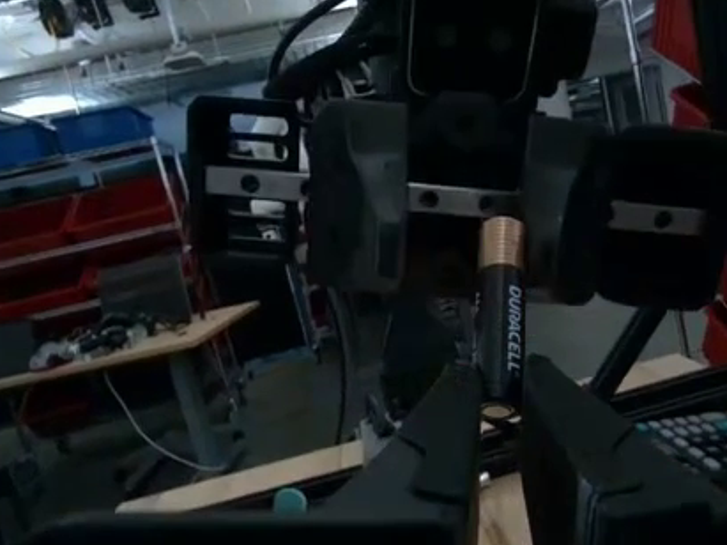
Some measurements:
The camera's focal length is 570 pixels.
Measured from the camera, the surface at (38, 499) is 2.94 m away.
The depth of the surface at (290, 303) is 3.72 m.
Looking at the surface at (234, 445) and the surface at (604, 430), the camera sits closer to the surface at (604, 430).
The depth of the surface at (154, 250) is 3.34 m.
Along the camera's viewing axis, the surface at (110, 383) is 2.76 m out.
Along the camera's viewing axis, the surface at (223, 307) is 3.30 m out.
